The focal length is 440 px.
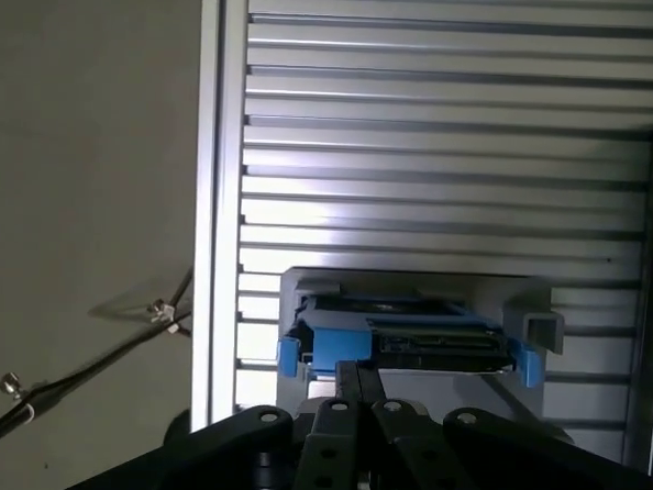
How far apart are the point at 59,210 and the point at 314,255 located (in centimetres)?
110.4

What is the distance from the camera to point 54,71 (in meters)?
1.179

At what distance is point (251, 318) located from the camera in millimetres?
362

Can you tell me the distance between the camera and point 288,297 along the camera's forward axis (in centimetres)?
35.4

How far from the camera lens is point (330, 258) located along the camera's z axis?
36.0 cm

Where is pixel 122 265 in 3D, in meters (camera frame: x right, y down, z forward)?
(-0.558, 0.056, 1.179)

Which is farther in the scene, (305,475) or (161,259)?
(161,259)

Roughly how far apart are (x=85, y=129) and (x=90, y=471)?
959mm

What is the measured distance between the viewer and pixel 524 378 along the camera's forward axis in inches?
7.60

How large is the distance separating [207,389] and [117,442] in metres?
1.060

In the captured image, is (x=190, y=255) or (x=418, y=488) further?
(x=190, y=255)

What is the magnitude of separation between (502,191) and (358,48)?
0.167 meters

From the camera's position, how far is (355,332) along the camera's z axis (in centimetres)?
19.8

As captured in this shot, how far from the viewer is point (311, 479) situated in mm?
81

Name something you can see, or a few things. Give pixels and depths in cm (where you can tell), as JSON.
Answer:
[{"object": "cable", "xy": [70, 379]}, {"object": "disk", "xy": [410, 342], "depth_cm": 20.4}]

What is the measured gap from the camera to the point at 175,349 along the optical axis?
1182 millimetres

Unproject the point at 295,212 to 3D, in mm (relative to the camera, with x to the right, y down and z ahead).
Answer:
(-26, -27, 361)
